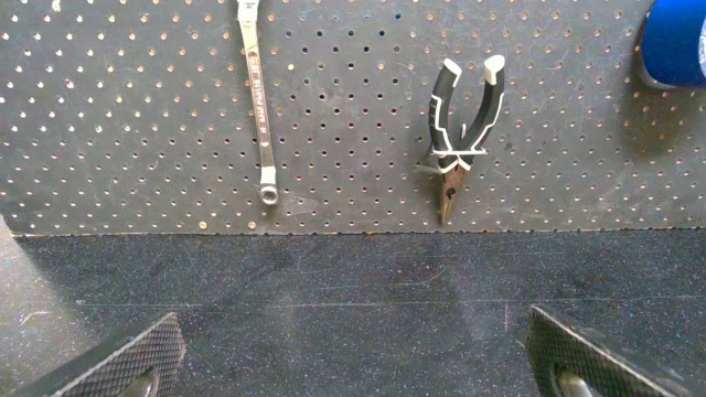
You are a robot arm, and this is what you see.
Estimate the sideways and vertical offset of the blue tape roll from the gripper's line of sight. Round it.
Answer: right by 24 cm, then up by 7 cm
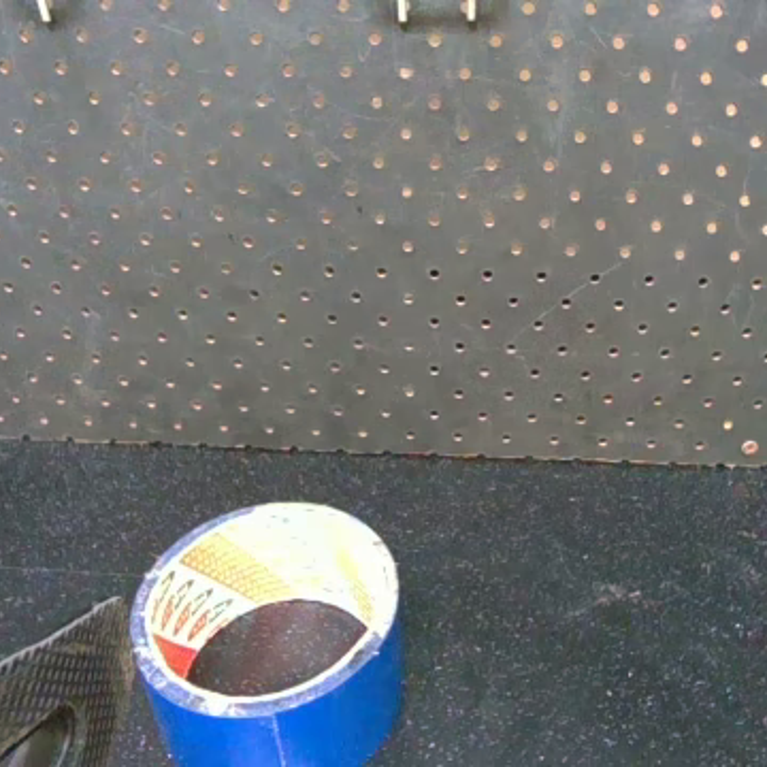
Estimate the sideways and vertical offset of the tape roll from the gripper's line of sight. Round it.
Answer: left by 8 cm, then down by 15 cm
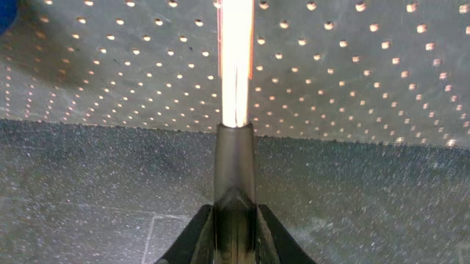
Estimate the sideways and vertical offset of the pegboard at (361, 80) from the gripper's line of sight. Round it.
Answer: right by 9 cm, then up by 2 cm
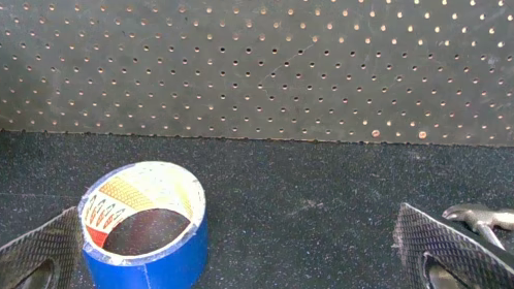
Estimate the sideways and vertical offset of the hammer at (482, 218) from the gripper's line of sight. Round it.
Answer: right by 19 cm, then down by 13 cm
